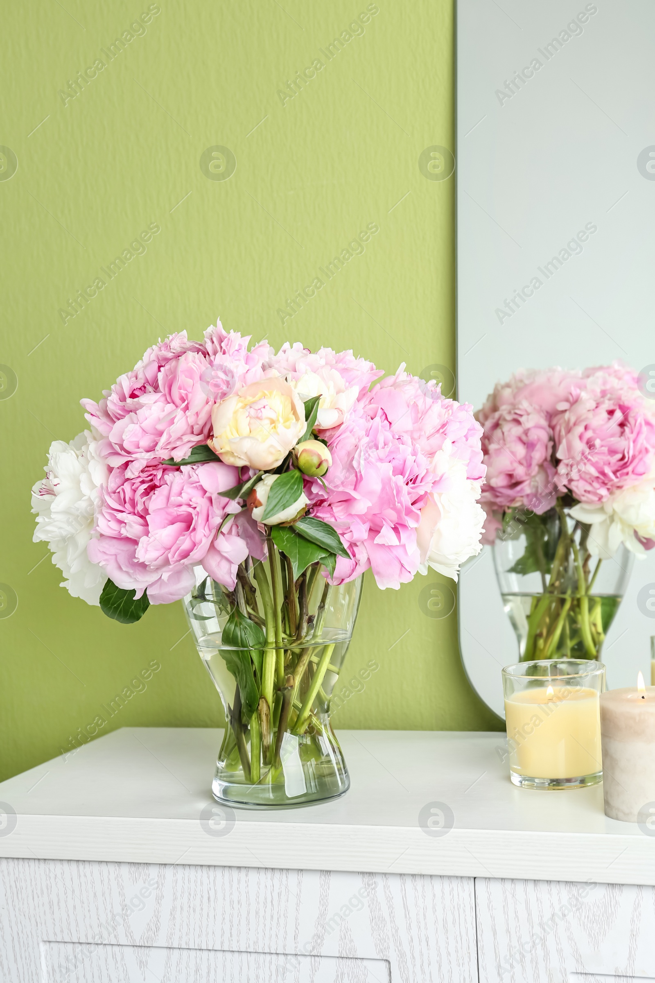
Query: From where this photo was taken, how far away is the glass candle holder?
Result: 100.6 centimeters.
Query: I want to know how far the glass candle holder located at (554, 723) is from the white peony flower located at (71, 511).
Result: 43.3 centimeters.
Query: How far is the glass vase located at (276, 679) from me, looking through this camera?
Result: 98.8 centimeters.
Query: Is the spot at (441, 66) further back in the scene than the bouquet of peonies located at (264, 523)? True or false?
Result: True.
